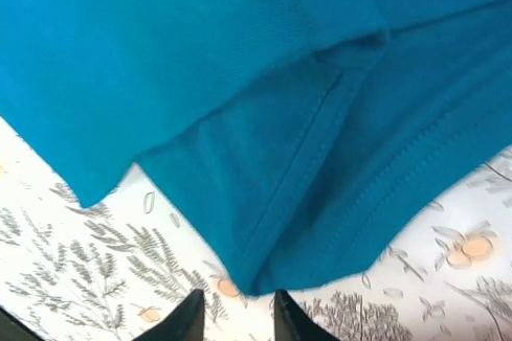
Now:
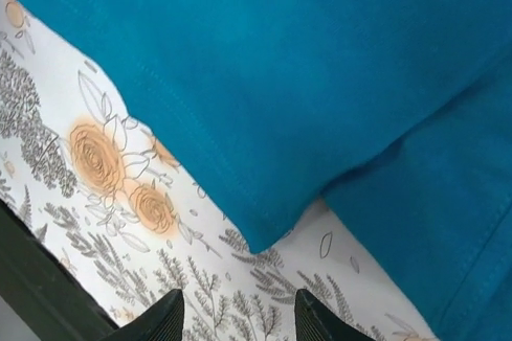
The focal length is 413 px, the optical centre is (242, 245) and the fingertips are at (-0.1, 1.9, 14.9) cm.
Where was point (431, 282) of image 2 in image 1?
[230, 240]
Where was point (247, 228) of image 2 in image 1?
[75, 184]
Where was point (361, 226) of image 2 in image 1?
[173, 191]
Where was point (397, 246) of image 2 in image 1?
[203, 209]
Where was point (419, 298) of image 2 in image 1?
[220, 249]
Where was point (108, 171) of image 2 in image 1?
out of view
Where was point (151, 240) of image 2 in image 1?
out of view
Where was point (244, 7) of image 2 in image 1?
out of view
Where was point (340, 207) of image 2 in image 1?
[155, 174]
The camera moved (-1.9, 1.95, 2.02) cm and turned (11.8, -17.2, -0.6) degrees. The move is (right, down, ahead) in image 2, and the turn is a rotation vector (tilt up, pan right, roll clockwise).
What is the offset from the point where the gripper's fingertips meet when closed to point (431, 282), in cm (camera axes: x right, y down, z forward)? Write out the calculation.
In image 1: (230, 240)
Lens distortion: small
With the camera's turn undone = (230, 240) rotated by (-11.8, 17.2, 0.6) degrees = (358, 329)
Parallax in x = 358 - 431 = -73 px
Pixels from centre = 358 - 242 = 116 px
Depth = (focal length * move right - pixels from centre * move ahead) / parallax = (413 * (-1.9) - 116 * 2.02) / (-73) = (-784.7 - 234.32) / (-73) = -1019.02 / (-73) = 14.0 cm
Right of the camera = (x - centre x) * depth / focal length = (431 - 242) * 14.0 / 413 = 6.4 cm
Down from the camera = (y - centre y) * depth / focal length = (282 - 245) * 14.0 / 413 = 1.3 cm
From the fingertips = (right, down, depth) - fingertips = (6.4, 1.3, 14.0) - (-0.1, 1.9, 14.9) = (6.5, -0.6, -0.9) cm
Between the fingers? no
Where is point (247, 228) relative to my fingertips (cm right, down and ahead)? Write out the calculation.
In image 1: (75, 184)
Lens distortion: small
With the camera's turn undone = (75, 184) rotated by (-11.8, 17.2, 0.6) degrees = (209, 270)
Parallax in y = 270 - 228 = 42 px
Pixels from centre = 270 - 245 = 25 px
Depth = (focal length * move down - pixels from centre * move ahead) / parallax = (413 * 1.95 - 25 * 2.02) / 42 = (805.35 - 50.5) / 42 = 754.85 / 42 = 18.0 cm
Right of the camera = (x - centre x) * depth / focal length = (247 - 242) * 18.0 / 413 = 0.2 cm
Down from the camera = (y - centre y) * depth / focal length = (228 - 245) * 18.0 / 413 = -0.7 cm
From the fingertips = (right, down, depth) - fingertips = (0.2, -0.7, 18.0) - (-0.1, 1.9, 14.9) = (0.3, -2.6, 3.1) cm
Between the fingers? no
